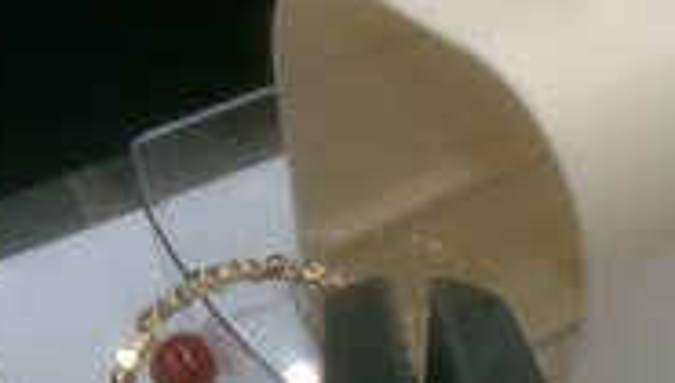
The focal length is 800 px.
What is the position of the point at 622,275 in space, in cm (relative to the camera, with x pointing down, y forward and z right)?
(1.7, 16.1, 5.8)

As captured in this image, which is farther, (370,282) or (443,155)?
(443,155)

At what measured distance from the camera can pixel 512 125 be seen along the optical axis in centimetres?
31.6

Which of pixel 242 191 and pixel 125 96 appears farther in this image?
pixel 125 96

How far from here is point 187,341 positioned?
0.194 meters

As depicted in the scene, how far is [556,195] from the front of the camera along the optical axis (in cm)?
36.3

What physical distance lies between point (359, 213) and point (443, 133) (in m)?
0.043

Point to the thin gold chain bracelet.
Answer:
(231, 275)

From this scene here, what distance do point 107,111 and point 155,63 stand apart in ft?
0.380

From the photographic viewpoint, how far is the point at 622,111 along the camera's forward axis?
0.516 feet

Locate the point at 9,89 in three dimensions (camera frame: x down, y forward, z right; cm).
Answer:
(-15.4, 124.5, -50.5)

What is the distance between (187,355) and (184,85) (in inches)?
49.39

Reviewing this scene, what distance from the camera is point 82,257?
1.412ft

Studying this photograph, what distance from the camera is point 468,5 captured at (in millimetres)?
172

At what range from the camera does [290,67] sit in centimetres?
24.1

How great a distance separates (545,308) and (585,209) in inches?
8.75

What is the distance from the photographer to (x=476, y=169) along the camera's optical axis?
1.019 ft

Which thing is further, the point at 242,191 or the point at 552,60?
the point at 242,191
